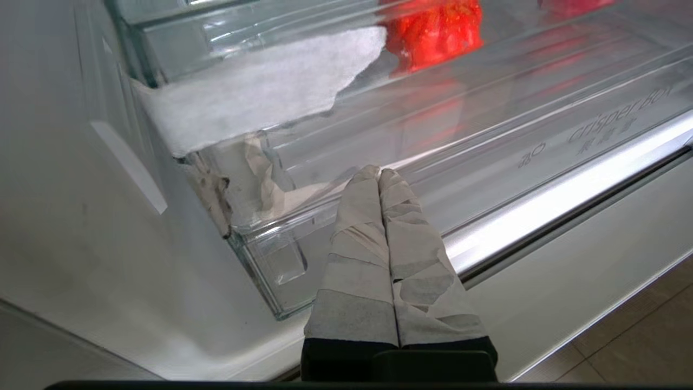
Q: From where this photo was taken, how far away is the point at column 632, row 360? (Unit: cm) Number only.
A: 94.4
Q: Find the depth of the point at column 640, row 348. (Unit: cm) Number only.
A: 96.5
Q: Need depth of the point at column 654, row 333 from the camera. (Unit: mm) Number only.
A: 988
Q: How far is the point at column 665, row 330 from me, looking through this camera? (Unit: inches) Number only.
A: 39.1
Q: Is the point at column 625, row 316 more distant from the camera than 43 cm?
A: yes
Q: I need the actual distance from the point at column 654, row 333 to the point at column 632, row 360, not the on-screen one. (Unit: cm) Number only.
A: 12.1
